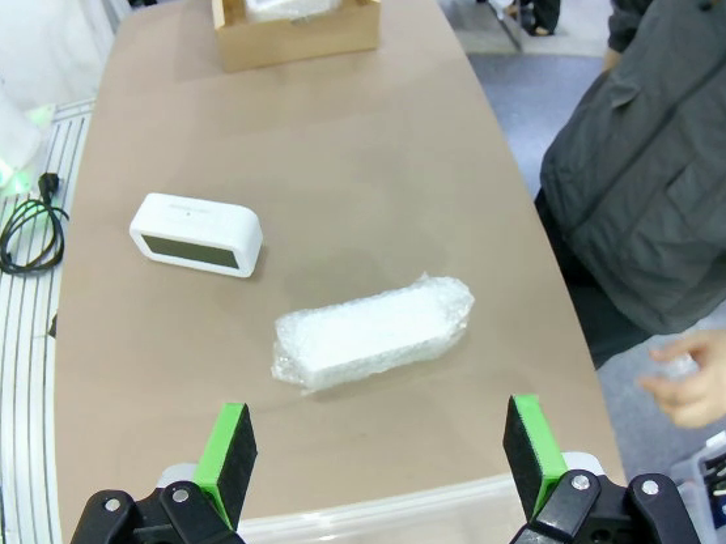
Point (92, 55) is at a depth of 1622 mm.
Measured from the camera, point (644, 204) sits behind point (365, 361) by 92 mm.
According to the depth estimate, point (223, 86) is 655 mm from the camera.
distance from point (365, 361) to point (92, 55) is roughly 1927 mm
